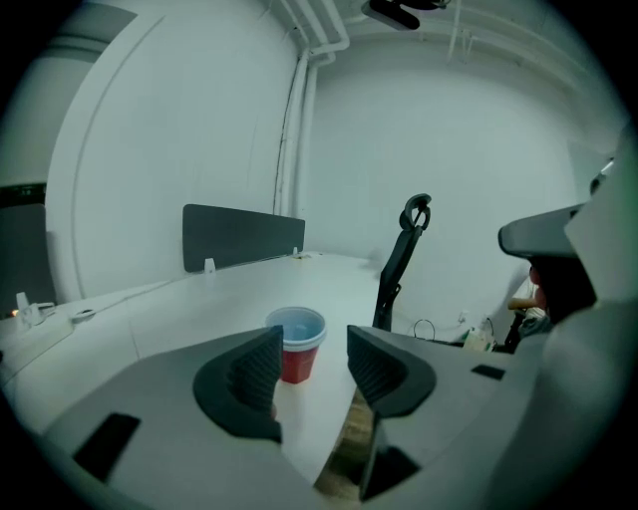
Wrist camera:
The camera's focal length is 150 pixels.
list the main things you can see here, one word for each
cup, table, chair, divider, pipes, wall, gripper
What is the depth value of pixel (427,169), in inches?
36
Estimate how far from the lens pixel (366,362) is. [inches]
3
Work out whether pixel (406,180) or the point at (294,343) is the more distant one.
pixel (406,180)
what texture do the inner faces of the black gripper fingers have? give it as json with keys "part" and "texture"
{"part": "gripper fingers", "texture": "ridged"}
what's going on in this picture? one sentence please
a robot gripper with black fingers is reaching toward a red and light blue cup on a white table, in a white-walled room with a black office chair and a dark desk divider.
